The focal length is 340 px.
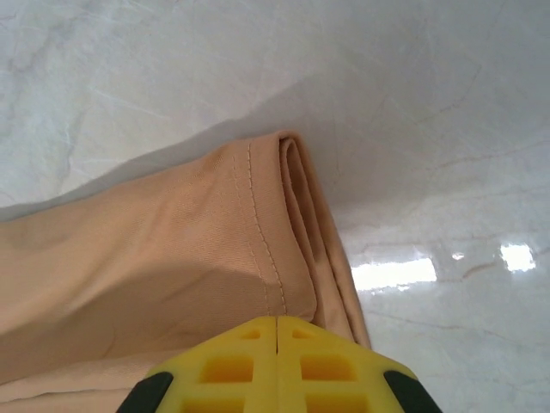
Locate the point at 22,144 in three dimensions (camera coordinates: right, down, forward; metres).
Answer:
(-0.111, -0.028, 0.149)

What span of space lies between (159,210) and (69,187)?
0.055 metres

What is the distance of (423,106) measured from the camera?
10.0 centimetres

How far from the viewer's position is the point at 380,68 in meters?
0.100

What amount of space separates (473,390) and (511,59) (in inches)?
4.78

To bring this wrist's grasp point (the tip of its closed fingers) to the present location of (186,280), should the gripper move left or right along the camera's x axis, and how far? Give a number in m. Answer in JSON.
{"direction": "left", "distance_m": 0.034}

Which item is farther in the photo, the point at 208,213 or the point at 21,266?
the point at 21,266

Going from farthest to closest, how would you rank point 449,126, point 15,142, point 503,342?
point 15,142 > point 503,342 > point 449,126

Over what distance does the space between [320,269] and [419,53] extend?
74 millimetres

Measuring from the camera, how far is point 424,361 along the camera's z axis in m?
0.134

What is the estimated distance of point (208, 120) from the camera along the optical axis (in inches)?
4.75

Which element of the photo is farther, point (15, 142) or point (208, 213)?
point (15, 142)

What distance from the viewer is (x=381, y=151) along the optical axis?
108 millimetres

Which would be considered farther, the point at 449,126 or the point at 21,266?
the point at 21,266

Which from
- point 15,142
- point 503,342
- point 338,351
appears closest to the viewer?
point 338,351

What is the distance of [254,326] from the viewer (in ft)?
0.272

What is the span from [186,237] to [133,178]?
3.8 cm

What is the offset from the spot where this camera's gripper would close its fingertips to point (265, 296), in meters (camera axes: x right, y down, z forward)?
(-0.003, -0.004, 0.026)

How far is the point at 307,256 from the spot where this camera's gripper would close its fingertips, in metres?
0.031

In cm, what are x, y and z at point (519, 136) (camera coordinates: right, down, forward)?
(7.2, -2.1, 9.6)

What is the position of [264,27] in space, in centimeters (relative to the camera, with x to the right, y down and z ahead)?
(-0.2, -5.6, 10.4)

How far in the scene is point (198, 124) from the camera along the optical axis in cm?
12.2

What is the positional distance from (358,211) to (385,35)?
55 millimetres

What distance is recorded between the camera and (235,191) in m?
0.114

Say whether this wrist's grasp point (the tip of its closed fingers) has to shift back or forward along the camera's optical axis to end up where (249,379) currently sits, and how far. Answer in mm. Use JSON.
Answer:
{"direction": "back", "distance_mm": 21}

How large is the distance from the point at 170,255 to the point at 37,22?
0.100 metres

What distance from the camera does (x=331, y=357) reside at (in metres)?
0.070
